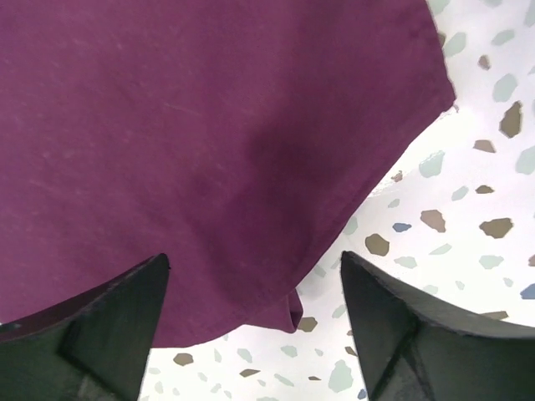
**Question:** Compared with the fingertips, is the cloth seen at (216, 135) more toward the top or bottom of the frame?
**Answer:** top

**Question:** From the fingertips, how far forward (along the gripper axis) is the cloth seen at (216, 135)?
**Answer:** 63 mm

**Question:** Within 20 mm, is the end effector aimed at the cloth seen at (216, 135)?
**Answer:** no

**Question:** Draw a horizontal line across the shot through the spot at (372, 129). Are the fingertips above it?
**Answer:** no

